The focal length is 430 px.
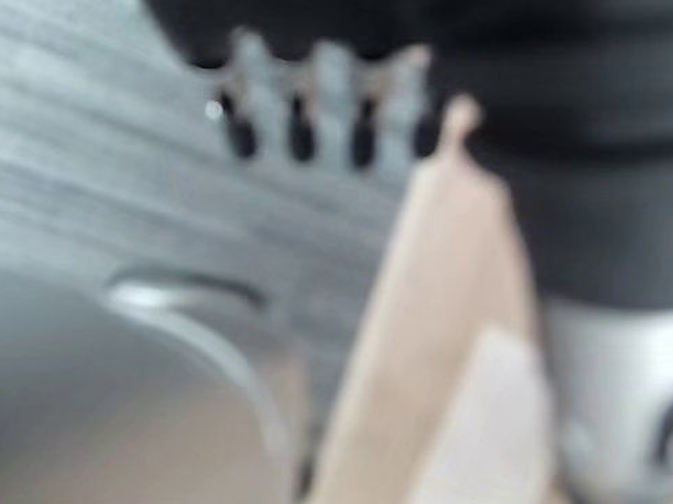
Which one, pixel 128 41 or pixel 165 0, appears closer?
pixel 165 0

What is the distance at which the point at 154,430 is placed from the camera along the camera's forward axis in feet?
0.32

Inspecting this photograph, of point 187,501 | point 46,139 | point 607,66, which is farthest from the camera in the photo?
point 46,139

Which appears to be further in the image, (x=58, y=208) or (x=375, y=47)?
(x=58, y=208)

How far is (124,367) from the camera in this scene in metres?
0.10

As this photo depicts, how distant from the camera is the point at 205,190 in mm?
817

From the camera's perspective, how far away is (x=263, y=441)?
0.13m

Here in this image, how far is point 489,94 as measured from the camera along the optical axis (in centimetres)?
8.2

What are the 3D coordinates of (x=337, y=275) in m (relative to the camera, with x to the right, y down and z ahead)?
(0.001, 0.046, 0.834)

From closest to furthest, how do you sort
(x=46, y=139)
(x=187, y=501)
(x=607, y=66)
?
(x=607, y=66)
(x=187, y=501)
(x=46, y=139)

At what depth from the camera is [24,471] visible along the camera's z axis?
0.237 feet

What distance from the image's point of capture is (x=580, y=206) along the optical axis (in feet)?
0.27

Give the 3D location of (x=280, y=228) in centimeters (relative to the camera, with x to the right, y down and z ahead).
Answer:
(-10.5, -4.2, 82.6)

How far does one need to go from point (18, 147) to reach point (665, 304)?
37.99 inches

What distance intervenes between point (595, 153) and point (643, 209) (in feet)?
0.04

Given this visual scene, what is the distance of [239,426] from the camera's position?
0.402 ft

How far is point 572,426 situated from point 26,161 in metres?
0.94

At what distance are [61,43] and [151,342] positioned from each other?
89.6 centimetres

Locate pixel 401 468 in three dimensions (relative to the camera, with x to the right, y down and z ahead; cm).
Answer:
(6.5, 21.5, 40.3)

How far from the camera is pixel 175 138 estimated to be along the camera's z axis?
0.81 m

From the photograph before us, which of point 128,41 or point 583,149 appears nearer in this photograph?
point 583,149
